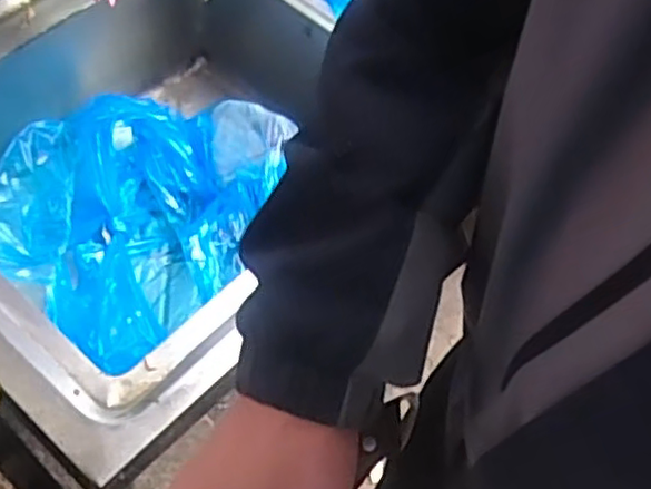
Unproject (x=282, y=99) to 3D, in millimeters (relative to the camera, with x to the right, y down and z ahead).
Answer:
(-76, -249, 1314)

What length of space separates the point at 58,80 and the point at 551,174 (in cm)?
88.9

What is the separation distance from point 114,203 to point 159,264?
0.335 ft

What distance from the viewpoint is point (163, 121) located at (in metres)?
1.03

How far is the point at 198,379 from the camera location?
683mm

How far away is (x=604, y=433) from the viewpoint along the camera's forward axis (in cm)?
26.6

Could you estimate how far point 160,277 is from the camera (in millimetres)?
993

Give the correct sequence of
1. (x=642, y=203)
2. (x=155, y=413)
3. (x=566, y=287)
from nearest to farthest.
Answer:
(x=642, y=203) < (x=566, y=287) < (x=155, y=413)

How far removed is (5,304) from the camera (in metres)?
0.70

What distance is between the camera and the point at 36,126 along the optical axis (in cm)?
100.1

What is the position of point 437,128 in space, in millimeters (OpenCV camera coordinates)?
(48, -50, 333)

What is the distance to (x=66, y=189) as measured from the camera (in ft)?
3.22

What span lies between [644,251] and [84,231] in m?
0.85

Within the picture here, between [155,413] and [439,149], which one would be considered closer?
[439,149]

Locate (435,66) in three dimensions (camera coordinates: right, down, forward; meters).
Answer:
(0.047, -0.076, 0.332)

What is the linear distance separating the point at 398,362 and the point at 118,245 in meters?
0.71

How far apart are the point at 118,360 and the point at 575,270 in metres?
0.65

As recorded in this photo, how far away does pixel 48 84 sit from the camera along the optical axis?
1007mm

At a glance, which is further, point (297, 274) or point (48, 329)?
point (48, 329)

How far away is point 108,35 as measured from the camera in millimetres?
1058

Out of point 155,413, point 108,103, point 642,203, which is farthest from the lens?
point 108,103

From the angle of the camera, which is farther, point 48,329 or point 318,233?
point 48,329

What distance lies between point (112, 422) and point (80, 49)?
1.928 feet
